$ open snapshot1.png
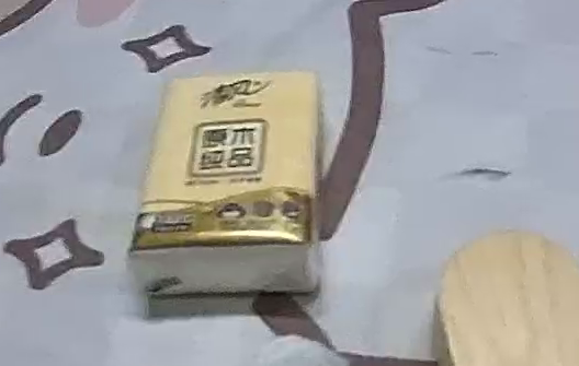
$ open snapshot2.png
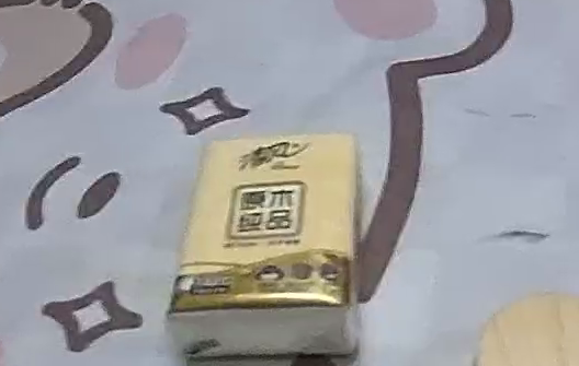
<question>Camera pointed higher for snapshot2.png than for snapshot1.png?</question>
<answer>yes</answer>
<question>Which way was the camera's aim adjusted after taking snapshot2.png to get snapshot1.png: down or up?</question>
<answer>down</answer>
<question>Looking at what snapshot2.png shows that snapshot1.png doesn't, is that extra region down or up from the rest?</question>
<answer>up</answer>
